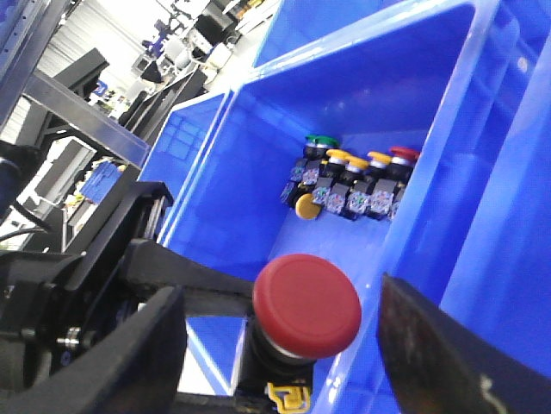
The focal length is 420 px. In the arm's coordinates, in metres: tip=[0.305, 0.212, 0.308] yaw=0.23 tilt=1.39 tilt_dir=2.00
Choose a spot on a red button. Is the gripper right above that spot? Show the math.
Red button: pixel (305, 299)
Going straight down, the gripper lands: below the picture
Offset right in the picture ≈ -0.006 m
Offset up in the picture ≈ 0.018 m
Picture right, in the arm's axes = (cos(yaw), sin(yaw)) = (cos(0.23), sin(0.23)) = (0.974, 0.228)
Picture up, in the arm's axes = (-sin(yaw), cos(yaw)) = (-0.228, 0.974)
Move = offset right * picture right + offset up * picture up = -0.006 * (0.974, 0.228) + 0.018 * (-0.228, 0.974) = (-0.010, 0.016) m
Target = tip + move = (0.305, 0.212) + (-0.010, 0.016) = (0.295, 0.228) m
Length of the move = sqrt((-0.010)^2 + 0.016^2) = 0.019 m
Lined up (within 0.02 m)? 0.019 < 0.02, so yes
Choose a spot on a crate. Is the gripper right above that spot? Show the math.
Crate: pixel (429, 75)
Going straight down, the gripper lands: below the picture
Offset right in the picture ≈ 0.063 m
Offset up in the picture ≈ 0.299 m
Picture right, in the arm's axes = (cos(yaw), sin(yaw)) = (cos(0.23), sin(0.23)) = (0.974, 0.228)
Picture up, in the arm's axes = (-sin(yaw), cos(yaw)) = (-0.228, 0.974)
Move = offset right * picture right + offset up * picture up = 0.063 * (0.974, 0.228) + 0.299 * (-0.228, 0.974) = (-0.007, 0.306) m
Target = tip + move = (0.305, 0.212) + (-0.007, 0.306) = (0.298, 0.518) m
Length of the move = sqrt((-0.007)^2 + 0.306^2) = 0.306 m
Lined up (within 0.02 m)? 0.306 >= 0.02, so no
